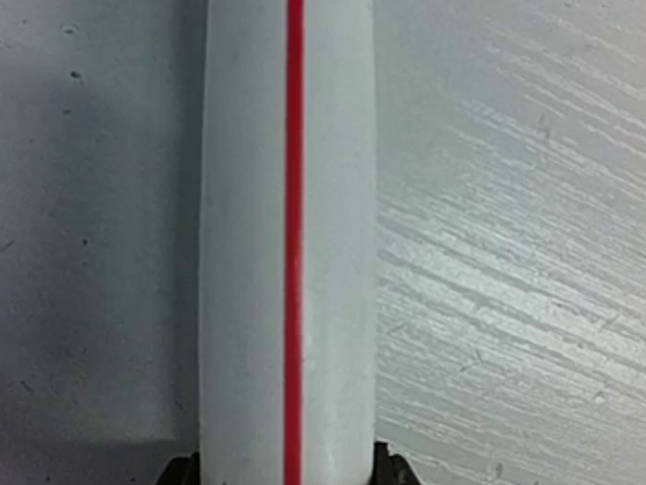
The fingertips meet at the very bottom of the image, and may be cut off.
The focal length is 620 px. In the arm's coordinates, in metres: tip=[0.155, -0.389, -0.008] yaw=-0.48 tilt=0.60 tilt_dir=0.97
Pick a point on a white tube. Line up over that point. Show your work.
White tube: at (286, 447)
Spot straight below the gripper: (294, 474)
Offset right in the image ≈ -0.003 m
Offset up in the image ≈ 0.013 m
Image right, in the arm's axes = (cos(yaw), sin(yaw)) = (cos(-0.48), sin(-0.48)) = (0.887, -0.462)
Image up, in the arm's axes = (-sin(yaw), cos(yaw)) = (0.462, 0.887)
Move = offset right × image right + offset up × image up = -0.003 × (0.887, -0.462) + 0.013 × (0.462, 0.887) = (0.003, 0.013) m
New position = tip + move = (0.155, -0.389) + (0.003, 0.013) = (0.158, -0.376) m
Distance to move = √(0.003² + 0.013²) = 0.013 m
Lined up before moving (within 0.02 m)? 0.013 < 0.02, so yes
